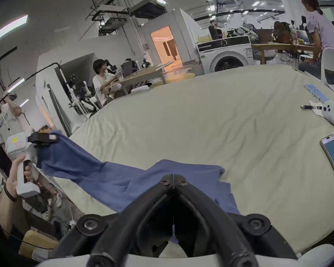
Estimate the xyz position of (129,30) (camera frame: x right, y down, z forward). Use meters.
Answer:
(-1.989, -5.145, 4.330)

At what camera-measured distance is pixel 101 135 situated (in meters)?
0.621

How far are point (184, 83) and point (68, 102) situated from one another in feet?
13.256

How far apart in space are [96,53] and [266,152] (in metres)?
5.838

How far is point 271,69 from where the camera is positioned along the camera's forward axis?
0.544 meters

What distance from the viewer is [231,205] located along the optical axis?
0.536ft

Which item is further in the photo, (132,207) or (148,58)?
(148,58)

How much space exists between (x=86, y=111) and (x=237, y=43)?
12.253ft

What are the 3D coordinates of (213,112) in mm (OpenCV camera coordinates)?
(171, -74, 415)

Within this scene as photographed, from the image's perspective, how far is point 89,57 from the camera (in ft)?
12.117

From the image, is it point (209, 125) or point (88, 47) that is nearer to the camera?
point (209, 125)

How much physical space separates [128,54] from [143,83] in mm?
3591

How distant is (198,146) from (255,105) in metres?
0.275

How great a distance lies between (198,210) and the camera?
68 mm

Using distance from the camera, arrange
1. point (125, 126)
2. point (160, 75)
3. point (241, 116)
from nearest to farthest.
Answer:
1. point (241, 116)
2. point (125, 126)
3. point (160, 75)

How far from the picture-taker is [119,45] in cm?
455.6

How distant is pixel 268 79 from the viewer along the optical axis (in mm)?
454

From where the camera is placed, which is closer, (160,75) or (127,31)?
(160,75)

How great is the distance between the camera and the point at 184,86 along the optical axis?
0.813 m

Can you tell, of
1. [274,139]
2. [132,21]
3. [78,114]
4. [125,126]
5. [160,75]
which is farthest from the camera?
[132,21]

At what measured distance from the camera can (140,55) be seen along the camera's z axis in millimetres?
5157

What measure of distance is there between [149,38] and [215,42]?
19.324ft

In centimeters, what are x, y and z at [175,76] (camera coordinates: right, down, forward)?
(14.9, -100.9, 196.7)
